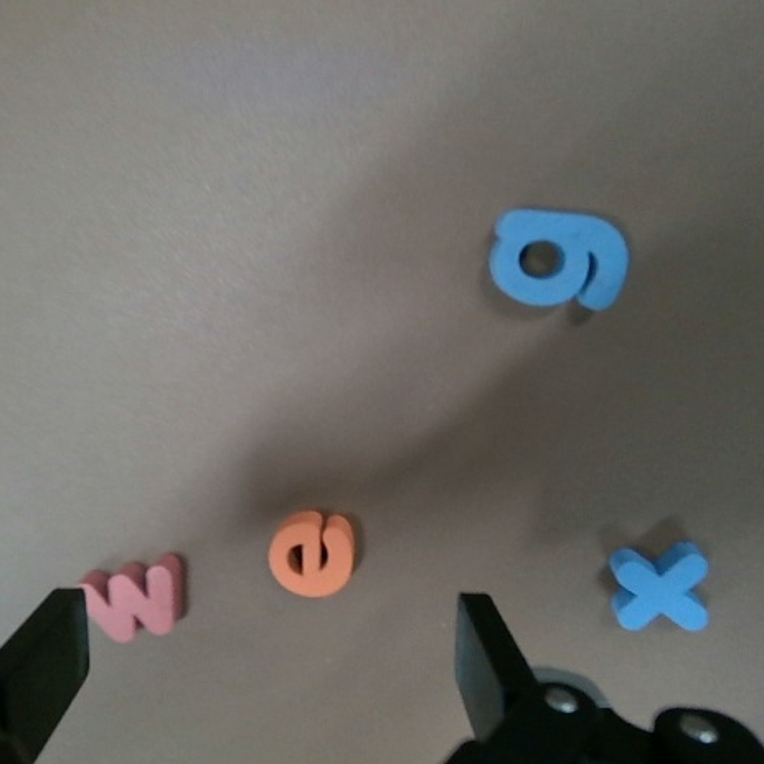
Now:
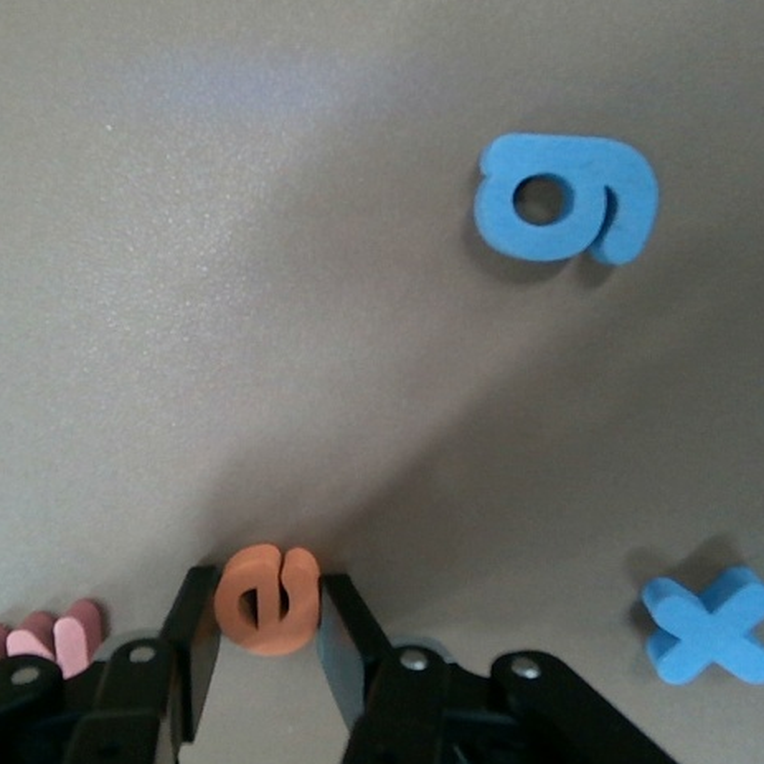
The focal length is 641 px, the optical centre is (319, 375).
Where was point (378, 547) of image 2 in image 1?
[405, 518]
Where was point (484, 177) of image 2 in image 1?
[498, 239]
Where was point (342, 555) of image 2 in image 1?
[372, 520]
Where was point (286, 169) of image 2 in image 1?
[345, 225]
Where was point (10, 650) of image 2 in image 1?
[111, 592]
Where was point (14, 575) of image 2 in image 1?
[113, 532]
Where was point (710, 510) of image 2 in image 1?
[663, 497]
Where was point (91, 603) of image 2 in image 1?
[174, 555]
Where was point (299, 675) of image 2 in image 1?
[338, 617]
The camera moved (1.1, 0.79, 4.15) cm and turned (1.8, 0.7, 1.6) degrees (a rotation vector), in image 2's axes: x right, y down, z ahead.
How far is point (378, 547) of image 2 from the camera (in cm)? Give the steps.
In image 1: (405, 518)
Lens distortion: small
With the camera's turn undone = (405, 518) rotated by (-1.8, -0.7, -1.6) degrees = (402, 537)
Shift in x = 402 - 378 = 24 px
Pixels from centre = 402 - 319 = 83 px
Depth = (focal length · move right - pixels from centre · move ahead) / shift = (641 · 1.1 - 83 · 4.15) / 24 = (705.1 - 344.45) / 24 = 360.65 / 24 = 15.0 cm
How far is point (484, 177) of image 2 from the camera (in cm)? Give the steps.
In image 1: (498, 239)
Lens distortion: small
With the camera's turn undone = (498, 239) rotated by (-1.8, -0.7, -1.6) degrees = (485, 256)
Shift in y = 256 - 177 = 79 px
Pixels from centre = 256 - 375 = -119 px
Depth = (focal length · move down - pixels from centre · move ahead) / shift = (641 · 0.79 - (-119) · 4.15) / 79 = (506.39 - (-493.85)) / 79 = 1000.24 / 79 = 12.7 cm
